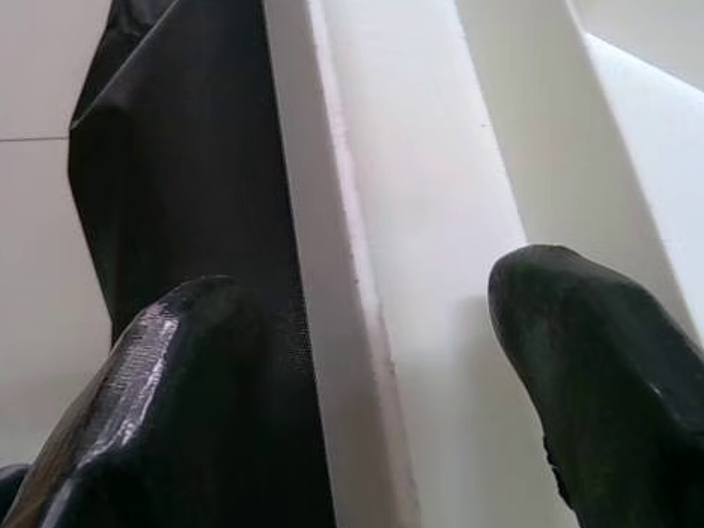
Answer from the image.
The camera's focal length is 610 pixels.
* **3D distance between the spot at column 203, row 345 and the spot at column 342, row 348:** 2cm
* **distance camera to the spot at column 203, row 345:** 8cm
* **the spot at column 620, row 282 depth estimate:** 8cm
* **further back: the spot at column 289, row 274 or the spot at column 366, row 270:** the spot at column 289, row 274
